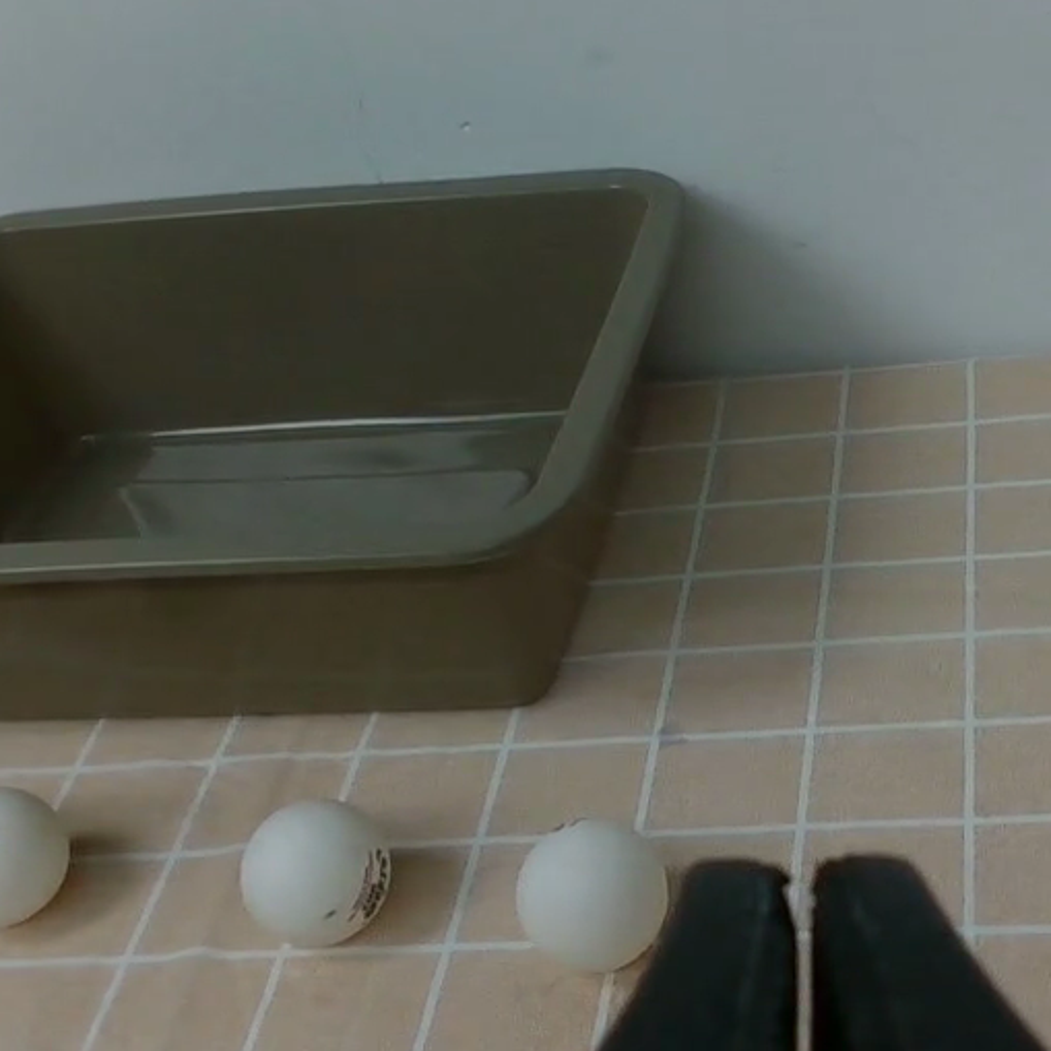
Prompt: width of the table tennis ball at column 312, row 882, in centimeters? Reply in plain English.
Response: roughly 4.0 cm

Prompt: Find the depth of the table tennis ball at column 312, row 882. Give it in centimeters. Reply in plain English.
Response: It's 50.2 cm away.

